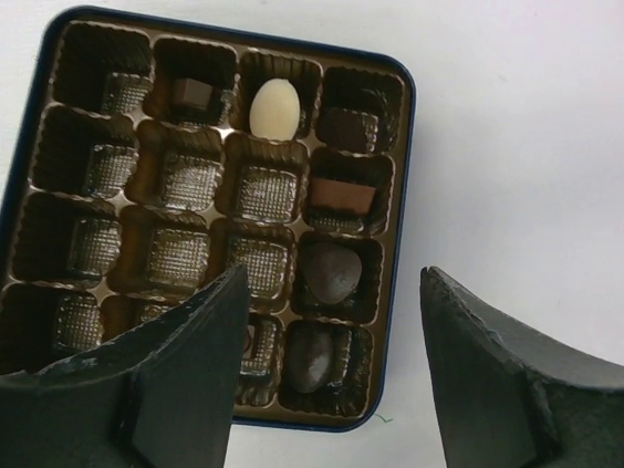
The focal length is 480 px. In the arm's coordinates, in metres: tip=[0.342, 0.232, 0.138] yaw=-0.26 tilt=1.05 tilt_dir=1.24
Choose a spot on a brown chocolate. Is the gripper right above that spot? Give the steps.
Brown chocolate: pixel (193, 92)
Spot straight below the gripper: (310, 283)
Gap right in the image ≈ -0.064 m
Gap up in the image ≈ 0.102 m
Image right, in the arm's axes = (cos(yaw), sin(yaw)) = (cos(-0.26), sin(-0.26)) = (0.966, -0.257)
Image up, in the arm's axes = (-sin(yaw), cos(yaw)) = (0.257, 0.966)
Move = gap right * image right + gap up * image up = -0.064 * (0.966, -0.257) + 0.102 * (0.257, 0.966) = (-0.036, 0.115) m
Target = tip + move = (0.342, 0.232) + (-0.036, 0.115) = (0.306, 0.347) m
Length of the move = sqrt((-0.036)^2 + 0.115^2) = 0.121 m
Lined up (within 0.02 m)? 0.121 >= 0.02, so no
